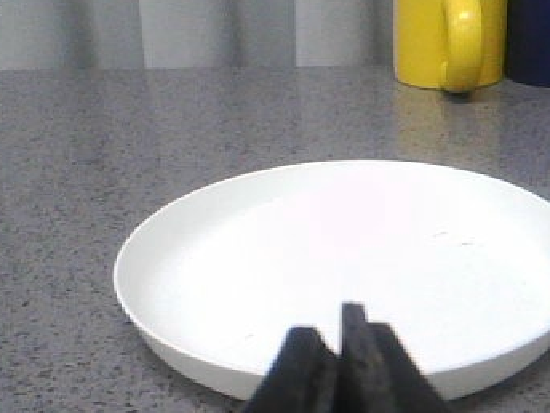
can see the plate = Y.
